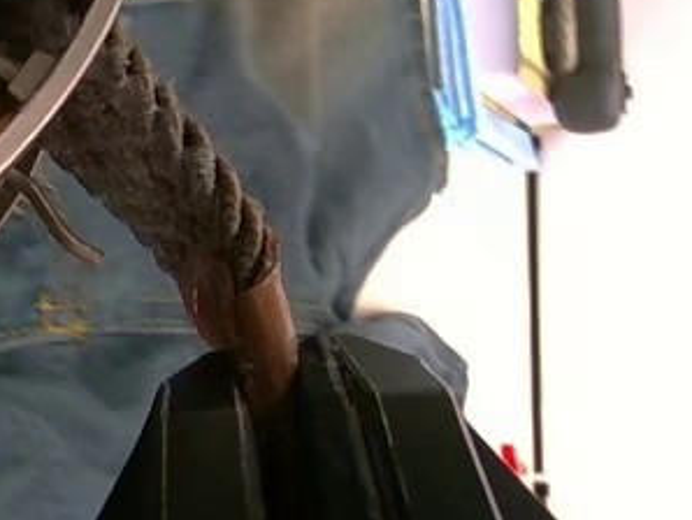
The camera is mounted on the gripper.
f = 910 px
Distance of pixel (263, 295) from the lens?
Estimated at 8.5 centimetres.
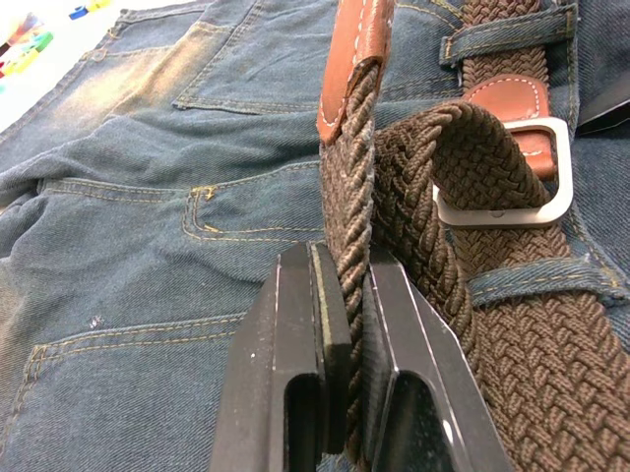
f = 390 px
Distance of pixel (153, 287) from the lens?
Estimated at 18.7 centimetres.
